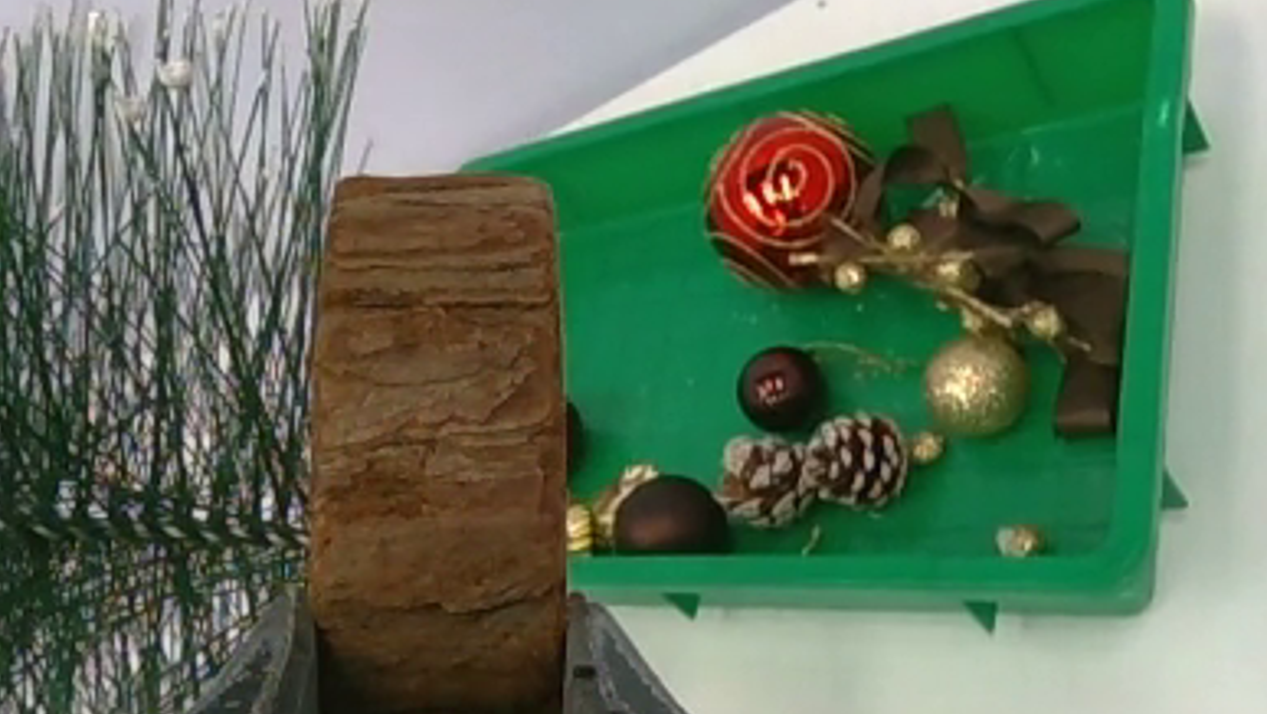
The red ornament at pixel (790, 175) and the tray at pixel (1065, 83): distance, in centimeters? 11.5 cm
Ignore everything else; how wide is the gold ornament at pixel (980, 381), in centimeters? 3.7 cm
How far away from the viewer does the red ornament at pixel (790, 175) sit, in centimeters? 52.9 cm
